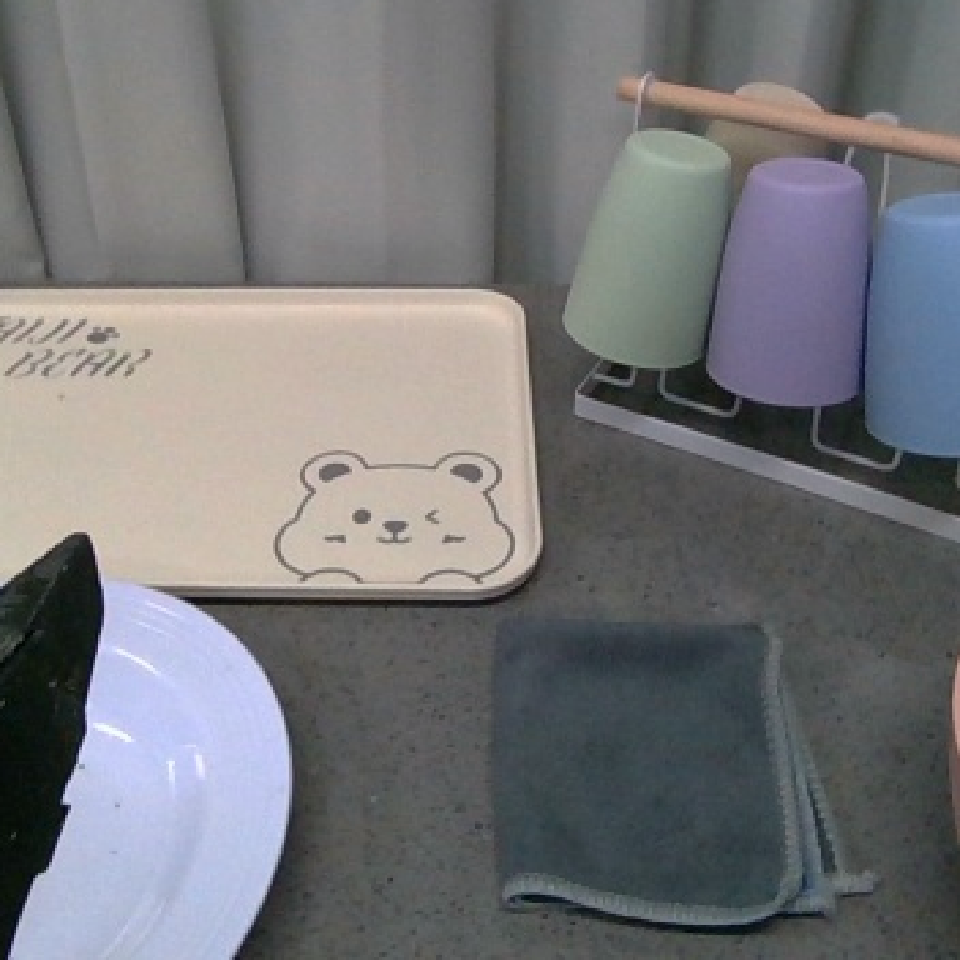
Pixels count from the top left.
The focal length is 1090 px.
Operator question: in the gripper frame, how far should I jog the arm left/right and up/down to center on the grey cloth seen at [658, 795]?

In the tool frame, pointing the fingers straight at the grey cloth seen at [658, 795] calls for a shift of 7.3 cm right and 28.4 cm down.

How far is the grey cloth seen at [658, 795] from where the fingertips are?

The Euclidean distance from the gripper fingertips to the grey cloth is 34.6 cm.

